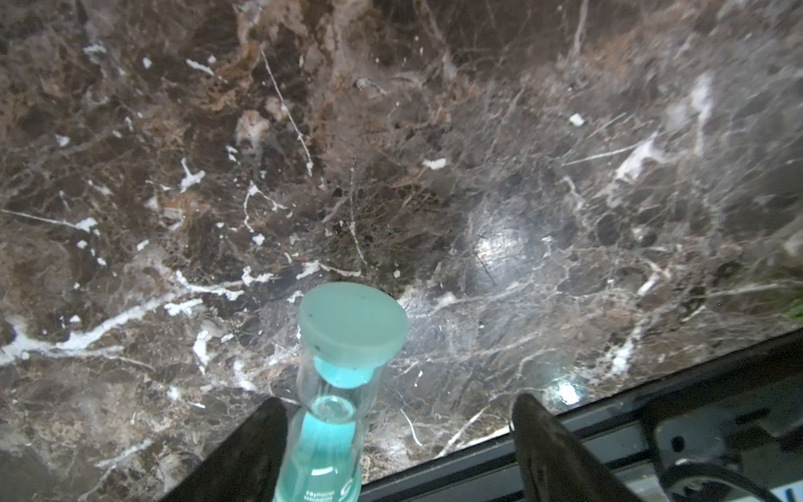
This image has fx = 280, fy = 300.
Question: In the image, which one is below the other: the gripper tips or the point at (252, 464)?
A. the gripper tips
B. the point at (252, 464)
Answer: B.

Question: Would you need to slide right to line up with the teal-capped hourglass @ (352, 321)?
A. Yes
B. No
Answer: B.

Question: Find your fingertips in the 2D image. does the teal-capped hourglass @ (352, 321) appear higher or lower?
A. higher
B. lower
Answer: A.

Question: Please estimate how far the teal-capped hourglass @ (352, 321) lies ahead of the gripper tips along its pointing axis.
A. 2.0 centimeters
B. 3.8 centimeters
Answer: A.

